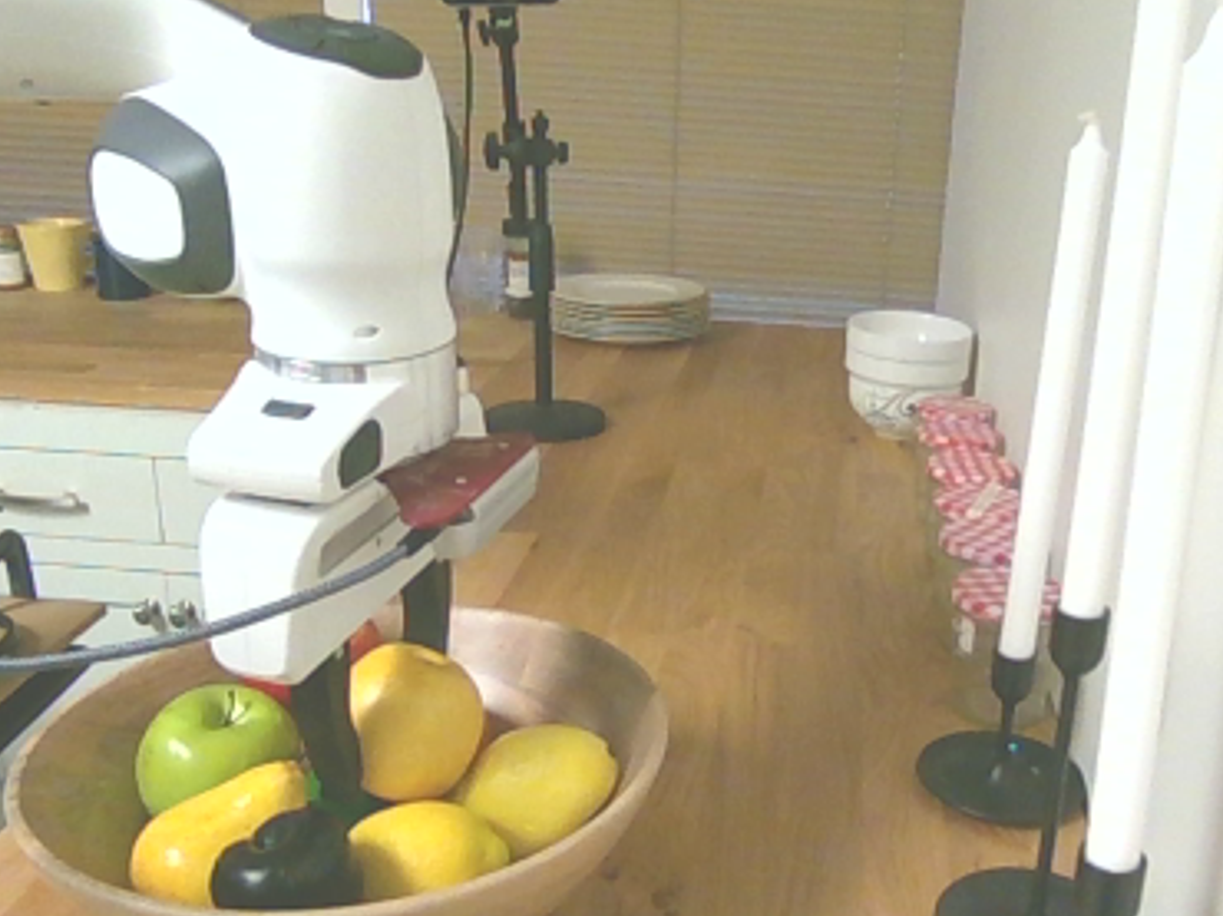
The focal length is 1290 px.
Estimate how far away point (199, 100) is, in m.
0.533
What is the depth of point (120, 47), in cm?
68.4
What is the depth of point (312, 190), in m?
0.506
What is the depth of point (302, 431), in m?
0.517
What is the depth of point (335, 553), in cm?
55.2
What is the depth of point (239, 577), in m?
0.513
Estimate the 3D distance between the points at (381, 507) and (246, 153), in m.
0.163
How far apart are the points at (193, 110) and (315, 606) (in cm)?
21.2
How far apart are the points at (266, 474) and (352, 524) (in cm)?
6.5
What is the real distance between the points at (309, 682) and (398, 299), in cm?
17.5
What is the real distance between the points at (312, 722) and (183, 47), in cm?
36.6
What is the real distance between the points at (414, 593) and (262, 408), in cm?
16.4
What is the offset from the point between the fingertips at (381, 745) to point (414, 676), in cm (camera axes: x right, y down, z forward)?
0.9, -3.0, 3.0
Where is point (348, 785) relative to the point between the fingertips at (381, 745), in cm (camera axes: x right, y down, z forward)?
-0.2, 0.9, -4.8
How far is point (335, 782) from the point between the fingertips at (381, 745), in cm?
5.1
